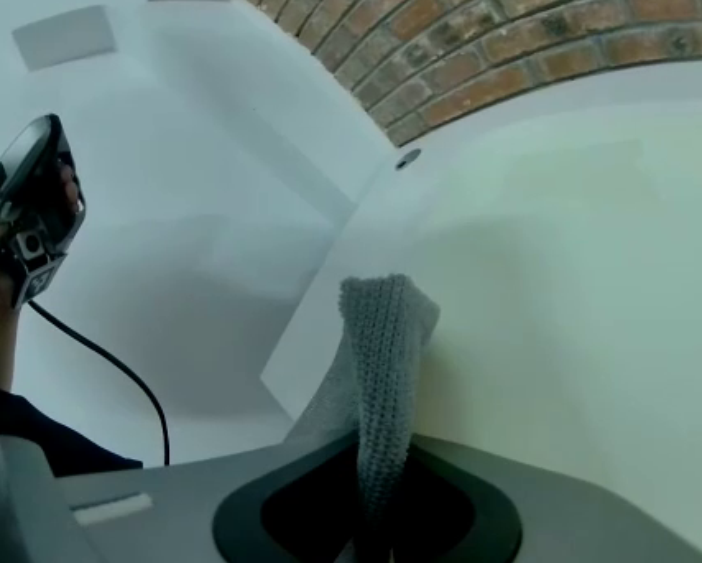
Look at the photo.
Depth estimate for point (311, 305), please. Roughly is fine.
43 centimeters
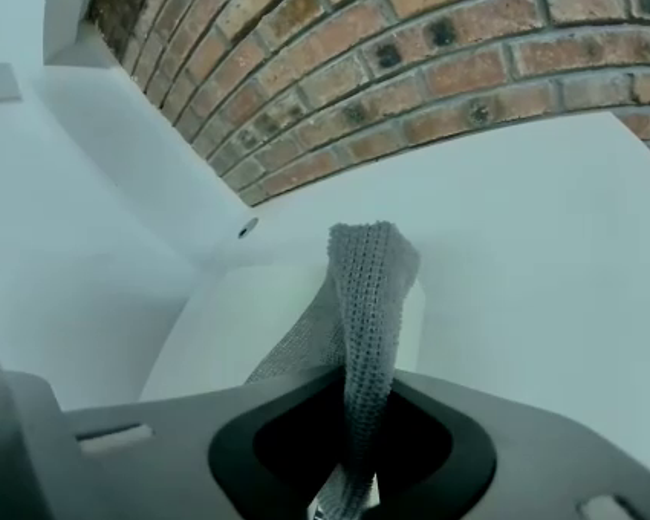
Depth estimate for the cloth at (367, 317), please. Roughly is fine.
7 centimeters
